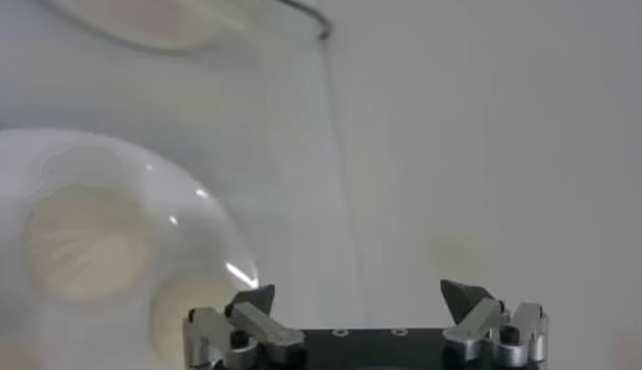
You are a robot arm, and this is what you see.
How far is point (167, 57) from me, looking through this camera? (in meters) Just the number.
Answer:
0.424
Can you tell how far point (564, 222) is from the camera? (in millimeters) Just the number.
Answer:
457
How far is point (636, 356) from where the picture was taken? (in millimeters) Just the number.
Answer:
411
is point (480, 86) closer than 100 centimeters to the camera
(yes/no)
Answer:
Yes
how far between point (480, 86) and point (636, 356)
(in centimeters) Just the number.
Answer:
35.6
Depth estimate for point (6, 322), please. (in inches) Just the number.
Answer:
10.3
